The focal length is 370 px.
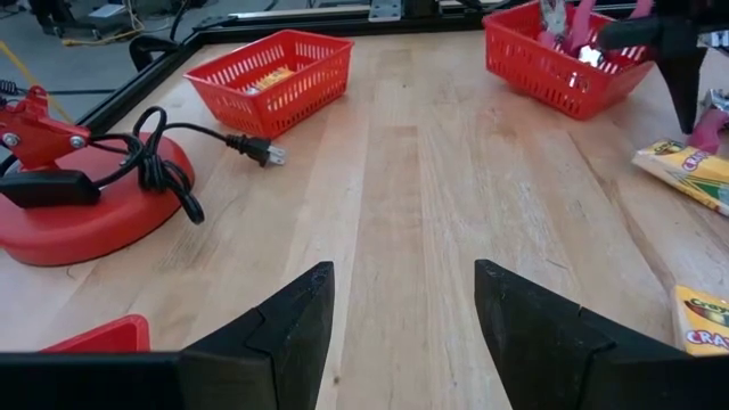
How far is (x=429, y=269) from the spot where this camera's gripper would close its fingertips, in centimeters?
14.2

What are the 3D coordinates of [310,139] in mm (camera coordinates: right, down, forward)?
(-58, -72, 378)

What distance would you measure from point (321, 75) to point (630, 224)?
1.033 feet

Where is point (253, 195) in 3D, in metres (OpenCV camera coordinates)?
(-0.098, -0.012, 0.318)

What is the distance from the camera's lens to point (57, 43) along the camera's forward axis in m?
3.554

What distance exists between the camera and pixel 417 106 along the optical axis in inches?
16.23

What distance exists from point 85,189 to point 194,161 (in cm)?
10.8

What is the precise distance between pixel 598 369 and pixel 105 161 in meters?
0.356

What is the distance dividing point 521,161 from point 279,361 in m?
0.312

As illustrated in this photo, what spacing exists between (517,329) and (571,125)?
1.133ft

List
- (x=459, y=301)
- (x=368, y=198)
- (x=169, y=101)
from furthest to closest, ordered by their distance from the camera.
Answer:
(x=169, y=101) > (x=368, y=198) > (x=459, y=301)

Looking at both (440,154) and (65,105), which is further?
(65,105)

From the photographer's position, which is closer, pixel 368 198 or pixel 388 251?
pixel 388 251

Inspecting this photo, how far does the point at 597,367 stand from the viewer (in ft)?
0.184

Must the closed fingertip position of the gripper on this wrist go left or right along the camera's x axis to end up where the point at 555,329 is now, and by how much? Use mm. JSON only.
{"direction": "right", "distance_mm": 24}

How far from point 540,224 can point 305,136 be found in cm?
23.9

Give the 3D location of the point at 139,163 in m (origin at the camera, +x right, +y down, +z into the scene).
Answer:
(-0.177, -0.036, 0.285)

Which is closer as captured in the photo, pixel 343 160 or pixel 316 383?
pixel 316 383

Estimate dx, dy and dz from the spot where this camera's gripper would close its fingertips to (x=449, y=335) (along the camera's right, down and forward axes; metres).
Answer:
(0.037, 0.053, 0.102)

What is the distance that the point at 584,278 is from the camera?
23.2 cm

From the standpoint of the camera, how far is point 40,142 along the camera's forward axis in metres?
0.269

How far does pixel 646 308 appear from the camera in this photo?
0.214 meters

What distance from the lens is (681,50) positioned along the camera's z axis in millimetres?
284

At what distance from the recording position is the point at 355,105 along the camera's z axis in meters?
0.425

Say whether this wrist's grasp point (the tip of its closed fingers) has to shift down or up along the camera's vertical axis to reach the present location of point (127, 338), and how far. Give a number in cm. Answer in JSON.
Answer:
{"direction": "down", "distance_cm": 4.0}

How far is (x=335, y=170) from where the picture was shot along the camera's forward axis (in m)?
0.336

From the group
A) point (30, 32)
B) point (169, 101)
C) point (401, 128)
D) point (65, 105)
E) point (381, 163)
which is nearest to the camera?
point (381, 163)
